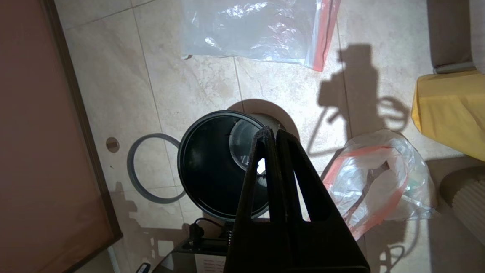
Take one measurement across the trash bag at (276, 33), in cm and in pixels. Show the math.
Physical size ≈ 43.8 cm
Endpoints: (182, 33), (331, 33)
Size in the image = 331 - 182 = 149 px
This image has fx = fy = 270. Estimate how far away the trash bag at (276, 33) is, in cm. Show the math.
Depth = focal length · physical size / size in the image = 270 · 43.8 / 149 = 79.4 cm
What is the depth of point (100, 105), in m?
0.993
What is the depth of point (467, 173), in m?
0.690
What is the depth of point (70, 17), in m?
0.945
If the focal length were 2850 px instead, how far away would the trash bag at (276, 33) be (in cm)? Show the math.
Depth = focal length · physical size / size in the image = 2850 · 43.8 / 149 = 837.8 cm
